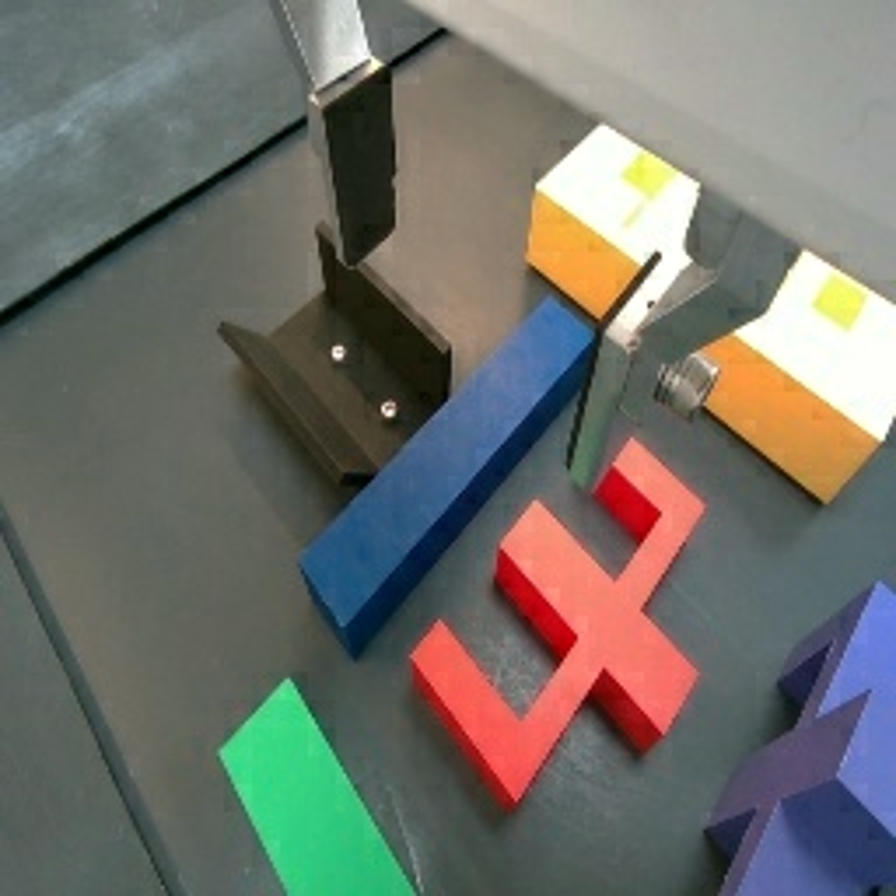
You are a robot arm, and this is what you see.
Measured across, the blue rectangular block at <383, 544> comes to 5.0 cm.
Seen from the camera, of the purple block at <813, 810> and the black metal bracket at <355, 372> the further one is the black metal bracket.
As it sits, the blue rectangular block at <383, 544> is 3.7 cm tall.
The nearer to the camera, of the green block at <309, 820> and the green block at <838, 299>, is the green block at <309, 820>.
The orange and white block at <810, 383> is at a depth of 29.9 cm.
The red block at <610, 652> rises 3.0 cm from the table.
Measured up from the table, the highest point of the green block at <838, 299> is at 5.4 cm.
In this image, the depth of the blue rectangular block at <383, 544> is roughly 27.5 cm.
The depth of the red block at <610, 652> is 25.9 cm.
